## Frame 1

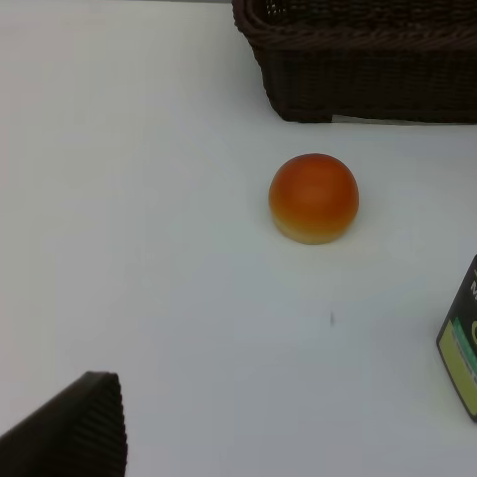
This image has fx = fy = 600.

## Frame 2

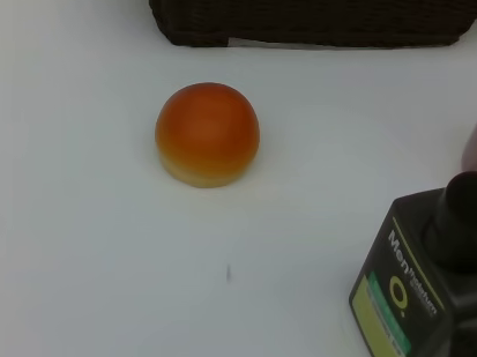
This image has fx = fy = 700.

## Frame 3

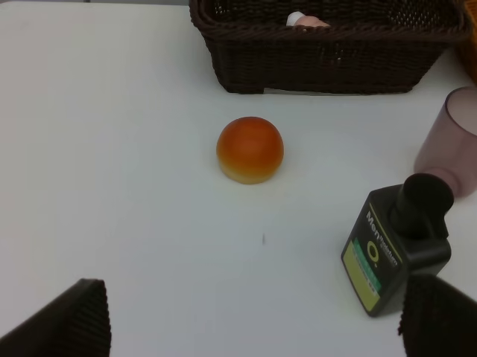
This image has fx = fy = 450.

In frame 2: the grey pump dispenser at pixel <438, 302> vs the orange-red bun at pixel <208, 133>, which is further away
It would be the orange-red bun.

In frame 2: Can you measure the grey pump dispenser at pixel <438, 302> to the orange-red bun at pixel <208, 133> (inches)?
Approximately 6.7 inches.

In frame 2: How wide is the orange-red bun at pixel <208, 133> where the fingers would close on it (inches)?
2.6 inches, roughly.

